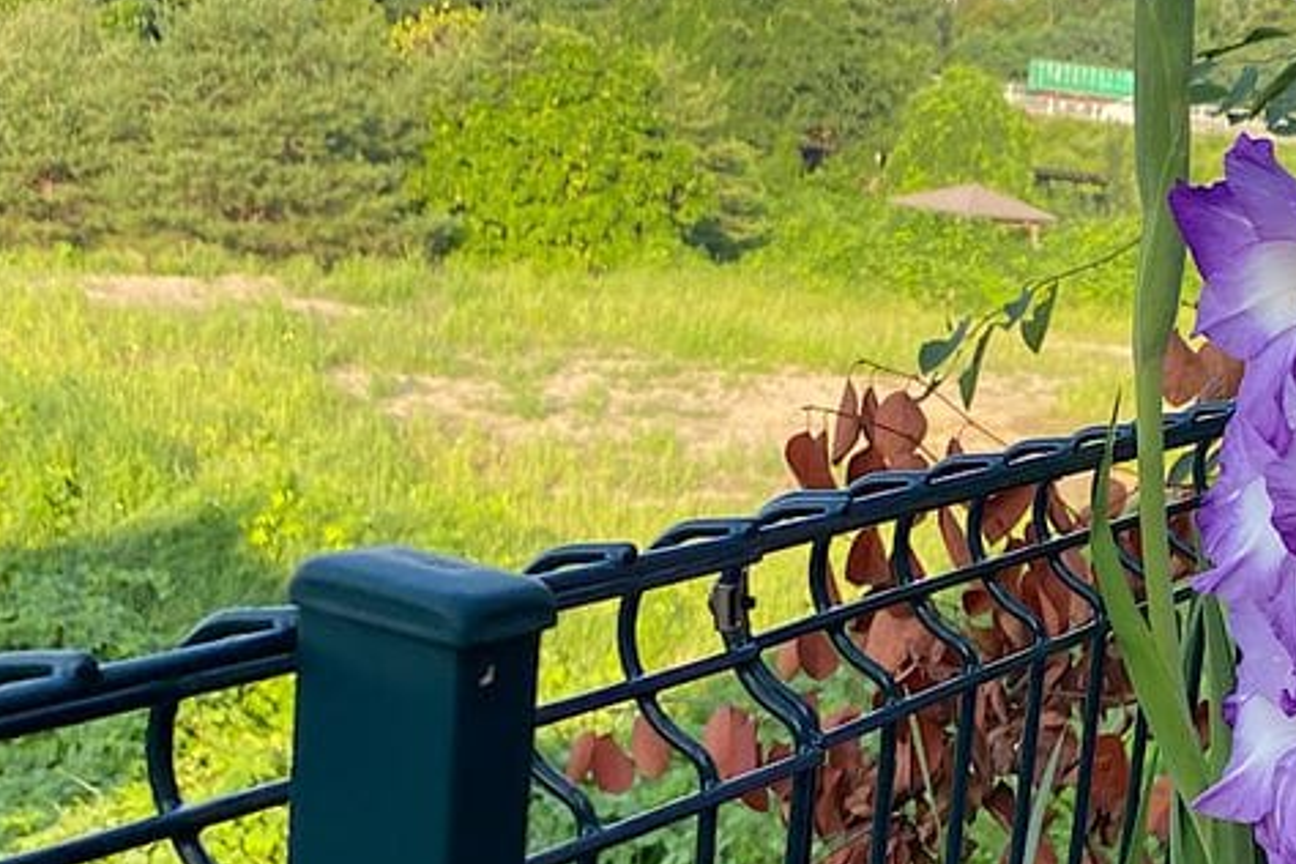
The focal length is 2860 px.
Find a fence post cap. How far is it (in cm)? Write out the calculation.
Location: (422, 597)
Endpoints: (293, 578), (553, 613)
Size in pixels = sqrt((553 - 293)^2 + (613 - 578)^2) = 262 px
Physical size ≈ 6.5 cm
Depth = focal length * physical size / size in pixels = 2860 * 6.5 / 262 = 71.0 cm
